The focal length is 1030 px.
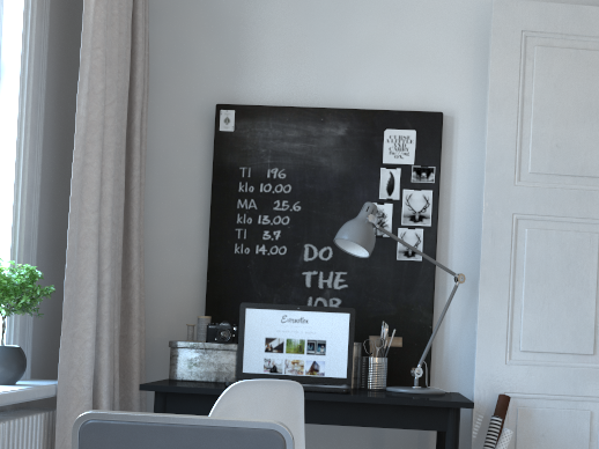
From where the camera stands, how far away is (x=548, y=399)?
13.4ft

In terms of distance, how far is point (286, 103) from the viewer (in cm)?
441

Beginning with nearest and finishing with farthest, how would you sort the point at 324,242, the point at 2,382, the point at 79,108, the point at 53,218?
the point at 2,382 < the point at 79,108 < the point at 53,218 < the point at 324,242

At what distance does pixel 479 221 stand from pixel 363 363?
32.1 inches

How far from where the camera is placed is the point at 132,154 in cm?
411

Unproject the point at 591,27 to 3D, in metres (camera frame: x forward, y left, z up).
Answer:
(4.23, -1.18, 0.79)

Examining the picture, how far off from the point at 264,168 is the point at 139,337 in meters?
0.88

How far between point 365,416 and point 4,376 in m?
1.22

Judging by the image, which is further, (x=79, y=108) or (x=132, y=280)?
(x=132, y=280)

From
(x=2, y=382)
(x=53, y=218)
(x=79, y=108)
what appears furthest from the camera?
(x=53, y=218)

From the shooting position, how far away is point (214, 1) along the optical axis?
448 cm

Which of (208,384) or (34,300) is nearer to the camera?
(34,300)

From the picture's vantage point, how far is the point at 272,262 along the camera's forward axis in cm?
428

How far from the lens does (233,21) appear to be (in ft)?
14.6

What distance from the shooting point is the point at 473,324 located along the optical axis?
13.9 feet

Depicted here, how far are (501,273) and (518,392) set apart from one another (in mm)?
482

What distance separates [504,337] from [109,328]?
5.12 ft

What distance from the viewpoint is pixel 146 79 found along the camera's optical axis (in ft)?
14.2

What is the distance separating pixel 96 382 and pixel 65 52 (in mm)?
1313

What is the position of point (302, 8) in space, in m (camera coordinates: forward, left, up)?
(4.45, -0.01, 0.91)

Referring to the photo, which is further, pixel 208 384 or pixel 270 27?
pixel 270 27

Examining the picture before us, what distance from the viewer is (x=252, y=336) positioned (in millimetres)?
3925

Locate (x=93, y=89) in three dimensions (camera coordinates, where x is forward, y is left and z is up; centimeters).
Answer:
(364, 72, 46)
